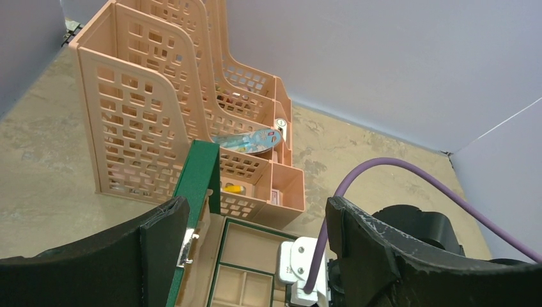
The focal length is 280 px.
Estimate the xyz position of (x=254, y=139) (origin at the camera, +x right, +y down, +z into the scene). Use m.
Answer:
(-0.039, -0.032, 0.514)

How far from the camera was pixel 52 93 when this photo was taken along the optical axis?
483 mm

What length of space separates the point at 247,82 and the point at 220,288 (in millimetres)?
437

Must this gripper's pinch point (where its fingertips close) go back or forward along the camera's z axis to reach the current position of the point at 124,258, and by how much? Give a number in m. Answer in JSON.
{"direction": "back", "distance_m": 0.065}

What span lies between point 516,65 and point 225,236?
797 millimetres

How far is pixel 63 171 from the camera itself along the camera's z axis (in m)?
0.420

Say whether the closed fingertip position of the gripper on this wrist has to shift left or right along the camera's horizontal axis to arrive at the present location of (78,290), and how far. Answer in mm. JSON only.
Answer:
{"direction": "left", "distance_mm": 38}

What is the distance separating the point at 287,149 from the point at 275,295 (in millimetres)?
281

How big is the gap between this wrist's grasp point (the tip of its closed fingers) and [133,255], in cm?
7.1

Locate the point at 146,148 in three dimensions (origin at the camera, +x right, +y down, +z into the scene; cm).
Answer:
(-15.4, -1.0, 32.7)

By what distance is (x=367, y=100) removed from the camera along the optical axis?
30.15 inches

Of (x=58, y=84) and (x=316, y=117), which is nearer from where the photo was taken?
(x=58, y=84)

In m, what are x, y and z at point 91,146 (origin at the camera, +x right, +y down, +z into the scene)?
(-0.220, -0.012, 0.326)

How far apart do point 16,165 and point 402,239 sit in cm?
52.3

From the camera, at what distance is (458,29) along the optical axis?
1.966 feet

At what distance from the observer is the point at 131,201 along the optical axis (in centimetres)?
43.6

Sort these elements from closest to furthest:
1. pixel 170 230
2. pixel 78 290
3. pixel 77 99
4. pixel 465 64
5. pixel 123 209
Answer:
pixel 78 290, pixel 170 230, pixel 123 209, pixel 77 99, pixel 465 64

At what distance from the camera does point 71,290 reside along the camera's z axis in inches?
2.40

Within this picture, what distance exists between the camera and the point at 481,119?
82.6 cm

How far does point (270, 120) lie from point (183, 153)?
10.49 inches

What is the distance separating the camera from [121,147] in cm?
32.9

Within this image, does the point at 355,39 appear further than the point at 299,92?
No

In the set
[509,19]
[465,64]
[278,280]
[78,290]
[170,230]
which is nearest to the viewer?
[78,290]

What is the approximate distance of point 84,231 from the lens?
388mm

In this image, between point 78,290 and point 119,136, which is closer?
point 78,290

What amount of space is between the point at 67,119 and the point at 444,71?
0.830 metres

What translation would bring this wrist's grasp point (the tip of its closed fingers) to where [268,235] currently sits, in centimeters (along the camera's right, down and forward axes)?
(-0.3, 10.2, 29.6)
